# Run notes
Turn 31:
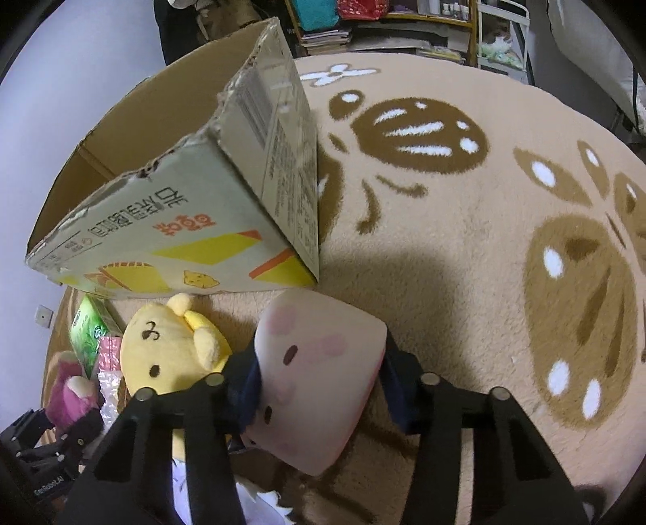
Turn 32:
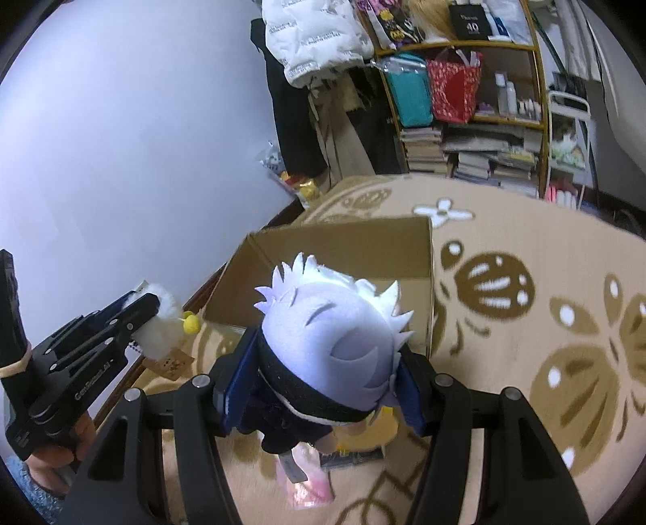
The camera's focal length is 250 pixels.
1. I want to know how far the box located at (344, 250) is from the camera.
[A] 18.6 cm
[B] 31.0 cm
[B] 31.0 cm
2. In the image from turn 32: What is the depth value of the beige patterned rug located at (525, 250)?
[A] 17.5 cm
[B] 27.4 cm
[B] 27.4 cm
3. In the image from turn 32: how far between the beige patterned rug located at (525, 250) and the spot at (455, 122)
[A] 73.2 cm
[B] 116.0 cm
[A] 73.2 cm
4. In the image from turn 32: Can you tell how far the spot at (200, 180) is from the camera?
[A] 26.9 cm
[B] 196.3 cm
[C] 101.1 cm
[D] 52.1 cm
[C] 101.1 cm
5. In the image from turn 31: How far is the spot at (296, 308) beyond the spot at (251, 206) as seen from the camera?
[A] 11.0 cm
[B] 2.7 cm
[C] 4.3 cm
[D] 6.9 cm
[B] 2.7 cm
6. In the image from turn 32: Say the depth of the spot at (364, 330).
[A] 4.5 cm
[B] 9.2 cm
[B] 9.2 cm
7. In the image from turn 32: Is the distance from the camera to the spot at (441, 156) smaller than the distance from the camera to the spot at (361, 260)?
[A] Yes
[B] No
[B] No
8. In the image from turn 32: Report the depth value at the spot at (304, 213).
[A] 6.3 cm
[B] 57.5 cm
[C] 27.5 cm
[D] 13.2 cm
[B] 57.5 cm
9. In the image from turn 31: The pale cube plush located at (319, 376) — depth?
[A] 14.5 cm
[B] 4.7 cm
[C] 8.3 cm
[C] 8.3 cm
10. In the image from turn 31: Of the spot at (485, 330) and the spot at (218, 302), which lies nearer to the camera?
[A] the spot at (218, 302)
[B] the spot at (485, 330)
[B] the spot at (485, 330)
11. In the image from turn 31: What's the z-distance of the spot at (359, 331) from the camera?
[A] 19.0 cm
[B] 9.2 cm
[B] 9.2 cm
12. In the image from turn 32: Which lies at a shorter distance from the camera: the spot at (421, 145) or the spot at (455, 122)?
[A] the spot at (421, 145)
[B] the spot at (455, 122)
[B] the spot at (455, 122)
